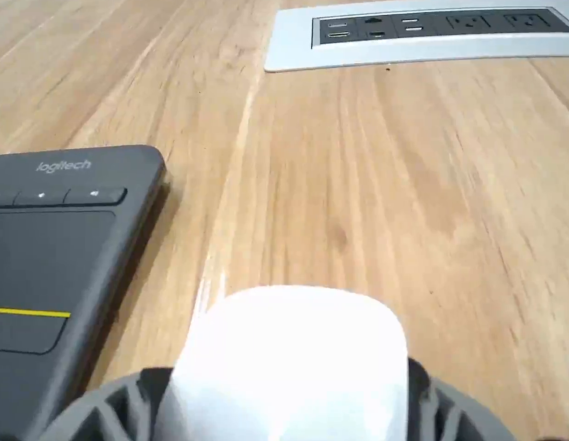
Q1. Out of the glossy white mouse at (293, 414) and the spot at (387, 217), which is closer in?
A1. glossy white mouse at (293, 414)

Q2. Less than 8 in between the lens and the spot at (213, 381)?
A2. Yes.

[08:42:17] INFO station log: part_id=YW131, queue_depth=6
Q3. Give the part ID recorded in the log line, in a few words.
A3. The part ID is YW131

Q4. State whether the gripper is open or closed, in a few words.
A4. Open, around a white object

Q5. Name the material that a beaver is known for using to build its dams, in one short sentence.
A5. Beavers are known for building dams with wood.

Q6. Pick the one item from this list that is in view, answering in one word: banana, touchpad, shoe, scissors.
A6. Touchpad

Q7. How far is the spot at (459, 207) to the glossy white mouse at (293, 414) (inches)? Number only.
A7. 4.5

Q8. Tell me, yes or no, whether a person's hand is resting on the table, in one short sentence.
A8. No, there is no hand on the table.

